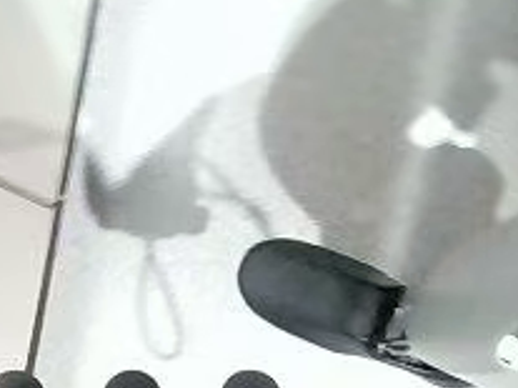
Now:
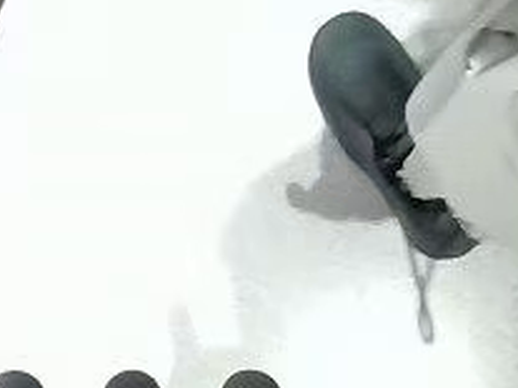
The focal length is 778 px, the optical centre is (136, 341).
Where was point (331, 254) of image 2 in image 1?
out of view
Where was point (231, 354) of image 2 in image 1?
out of view
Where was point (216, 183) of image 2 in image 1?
[331, 380]
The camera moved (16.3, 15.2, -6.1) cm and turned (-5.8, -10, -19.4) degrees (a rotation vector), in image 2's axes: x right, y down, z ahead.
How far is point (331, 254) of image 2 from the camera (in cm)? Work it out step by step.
Same point in image 1: out of view, so can't triangulate
Estimated depth ≈ 56.6 cm
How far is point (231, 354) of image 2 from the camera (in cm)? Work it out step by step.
Same point in image 1: out of view, so can't triangulate
Estimated depth ≈ 58.6 cm
